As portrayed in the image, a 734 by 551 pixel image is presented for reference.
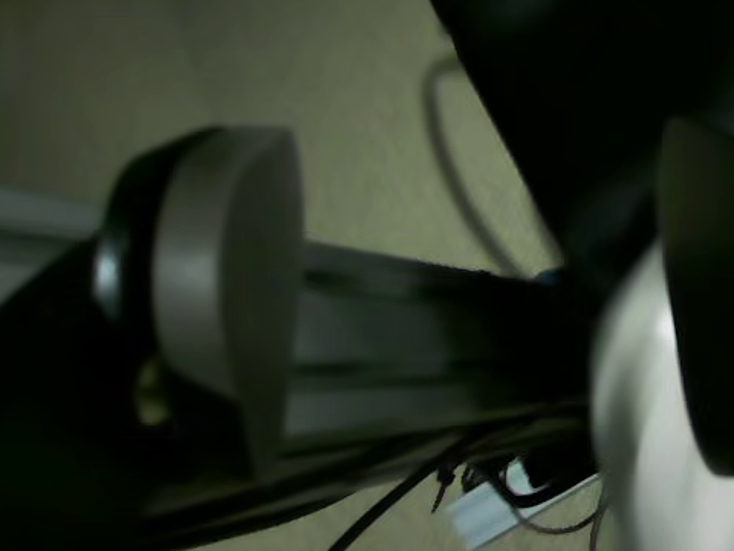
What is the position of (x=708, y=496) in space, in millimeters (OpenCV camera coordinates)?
(86, 56, 208)

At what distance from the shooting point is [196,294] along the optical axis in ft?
0.265

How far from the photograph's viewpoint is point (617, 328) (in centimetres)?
22.2

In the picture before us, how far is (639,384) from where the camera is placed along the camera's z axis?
0.707 ft

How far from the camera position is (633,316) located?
0.219 meters

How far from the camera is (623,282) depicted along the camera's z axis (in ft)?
0.746

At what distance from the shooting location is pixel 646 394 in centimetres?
21.4

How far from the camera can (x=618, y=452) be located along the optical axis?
0.218 meters

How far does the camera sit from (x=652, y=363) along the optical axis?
0.214 metres

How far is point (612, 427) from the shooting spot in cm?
22.0
